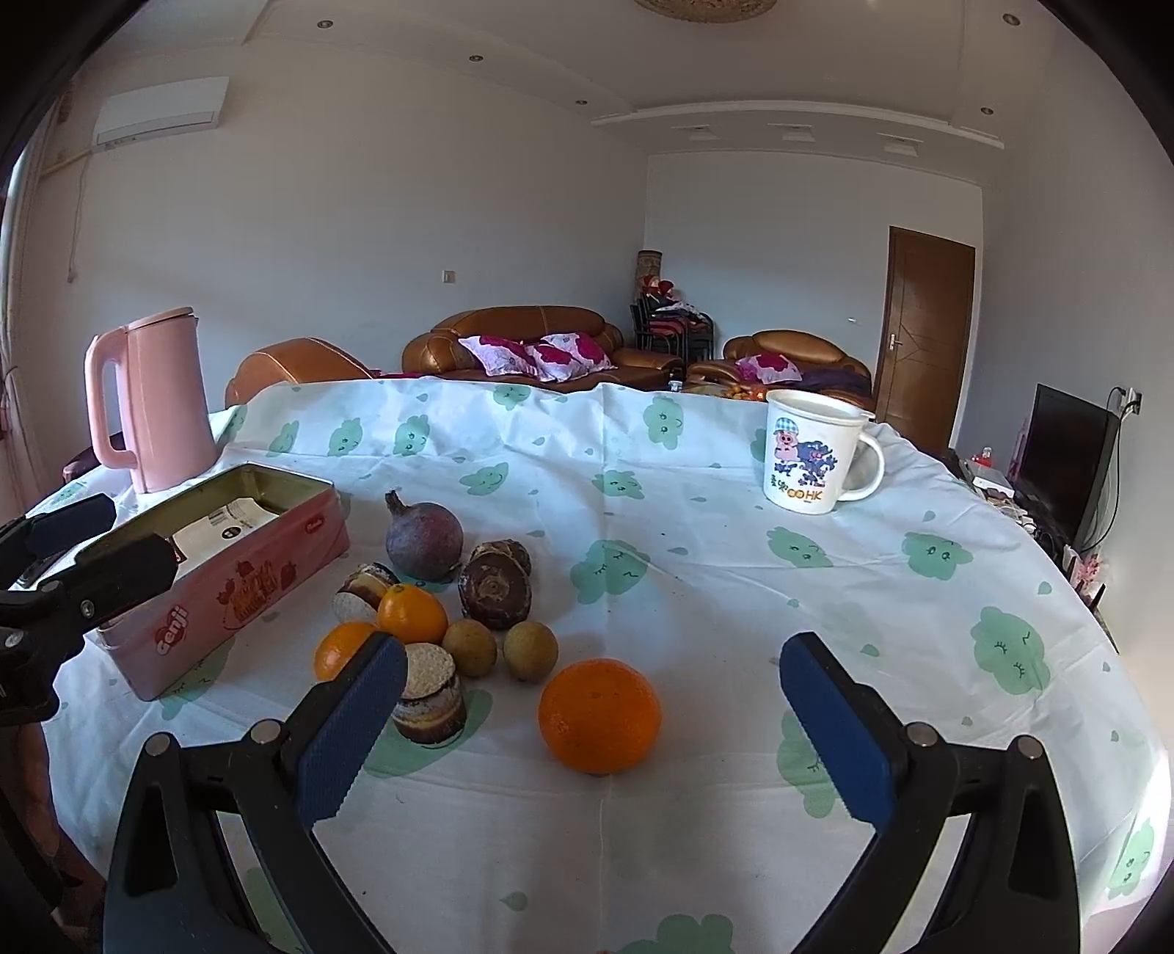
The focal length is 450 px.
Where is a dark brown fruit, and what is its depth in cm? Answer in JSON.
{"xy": [495, 588], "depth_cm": 22.9}
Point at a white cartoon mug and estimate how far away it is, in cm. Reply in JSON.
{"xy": [813, 432], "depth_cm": 34.3}
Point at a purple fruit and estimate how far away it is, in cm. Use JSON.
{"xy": [425, 538], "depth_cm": 24.7}
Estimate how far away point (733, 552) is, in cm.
31.1
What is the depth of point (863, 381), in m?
3.029
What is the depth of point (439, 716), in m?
0.157
